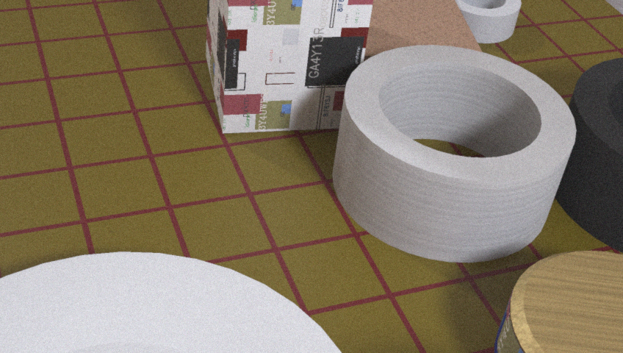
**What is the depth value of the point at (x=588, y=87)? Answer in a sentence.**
It's roughly 43.2 cm from the lens.

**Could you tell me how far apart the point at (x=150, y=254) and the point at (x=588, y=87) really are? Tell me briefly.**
Around 22.7 cm, point to point.

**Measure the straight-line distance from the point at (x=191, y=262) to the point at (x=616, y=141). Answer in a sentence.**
I'd say 19.8 cm.

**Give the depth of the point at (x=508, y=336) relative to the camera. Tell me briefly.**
Depth: 33.3 cm.

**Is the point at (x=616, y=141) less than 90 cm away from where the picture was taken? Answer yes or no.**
Yes

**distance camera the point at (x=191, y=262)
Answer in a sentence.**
Its depth is about 35.9 cm.

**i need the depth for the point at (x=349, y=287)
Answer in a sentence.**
It's roughly 37.8 cm from the lens.

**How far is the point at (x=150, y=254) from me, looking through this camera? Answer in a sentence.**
That's 36.0 cm.

